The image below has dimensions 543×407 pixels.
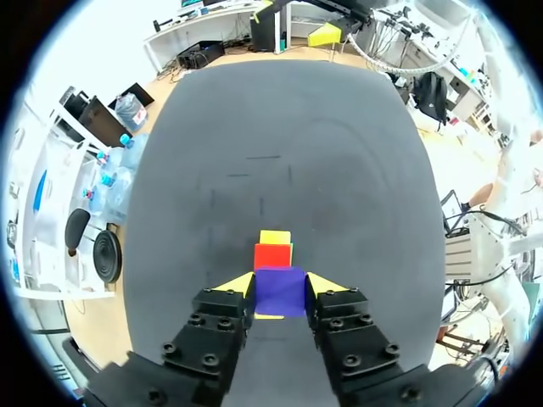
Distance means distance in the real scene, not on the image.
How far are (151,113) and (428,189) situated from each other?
2163mm

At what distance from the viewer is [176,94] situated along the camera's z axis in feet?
1.239

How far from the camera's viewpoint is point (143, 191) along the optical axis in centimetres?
29.4

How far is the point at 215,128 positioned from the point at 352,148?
0.279 meters

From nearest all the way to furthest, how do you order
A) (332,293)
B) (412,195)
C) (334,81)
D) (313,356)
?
(332,293) → (313,356) → (412,195) → (334,81)

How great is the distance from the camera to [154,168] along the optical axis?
12.14 inches

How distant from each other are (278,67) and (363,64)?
213.0 cm

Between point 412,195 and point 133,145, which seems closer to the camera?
point 412,195

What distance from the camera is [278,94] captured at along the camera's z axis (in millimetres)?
356

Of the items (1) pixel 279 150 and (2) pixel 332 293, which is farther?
(1) pixel 279 150

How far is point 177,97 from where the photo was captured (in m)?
0.373

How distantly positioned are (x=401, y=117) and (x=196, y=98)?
1.770 ft

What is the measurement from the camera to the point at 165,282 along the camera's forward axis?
0.247 metres

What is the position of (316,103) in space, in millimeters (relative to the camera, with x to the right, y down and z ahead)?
(84, -232, 347)

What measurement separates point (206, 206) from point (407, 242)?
36.3cm

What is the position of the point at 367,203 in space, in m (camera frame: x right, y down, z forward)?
(0.152, -0.007, 0.282)

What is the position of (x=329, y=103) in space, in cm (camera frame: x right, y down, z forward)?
(11.5, -23.9, 34.8)

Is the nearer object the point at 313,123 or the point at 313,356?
the point at 313,356

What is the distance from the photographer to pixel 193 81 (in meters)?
0.392

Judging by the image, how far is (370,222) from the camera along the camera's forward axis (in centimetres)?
27.2

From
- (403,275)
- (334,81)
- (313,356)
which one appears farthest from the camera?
(334,81)

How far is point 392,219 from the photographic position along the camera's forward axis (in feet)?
0.895

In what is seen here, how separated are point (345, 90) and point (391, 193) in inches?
11.39
